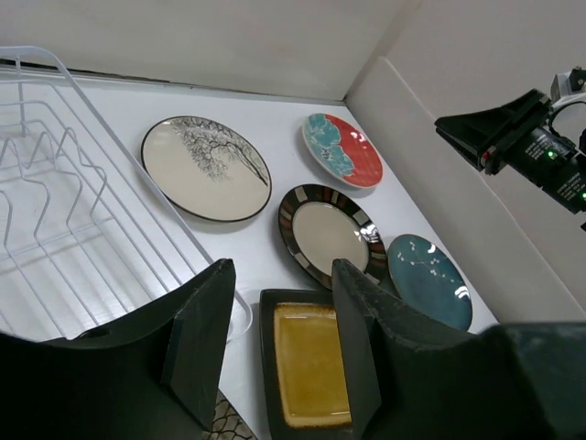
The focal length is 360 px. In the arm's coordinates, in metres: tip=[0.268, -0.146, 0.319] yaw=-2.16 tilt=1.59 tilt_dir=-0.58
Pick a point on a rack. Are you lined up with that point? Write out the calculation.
Rack: pixel (96, 243)
Spot straight below the gripper: (144, 415)
Gap right in the picture ≈ -0.103 m
Gap up in the picture ≈ 0.175 m
Picture right, in the arm's axes = (cos(yaw), sin(yaw)) = (cos(-2.16), sin(-2.16)) = (-0.556, -0.831)
Picture up, in the arm's axes = (-sin(yaw), cos(yaw)) = (0.831, -0.556)
Move = gap right · picture right + gap up · picture up = -0.103 · (-0.556, -0.831) + 0.175 · (0.831, -0.556) = (0.203, -0.012) m
New position = tip + move = (0.268, -0.146) + (0.203, -0.012) = (0.471, -0.158) m
Distance to move = √(0.203² + (-0.012)²) = 0.203 m
Lined up (within 0.02 m)? 0.203 ≥ 0.02, so no
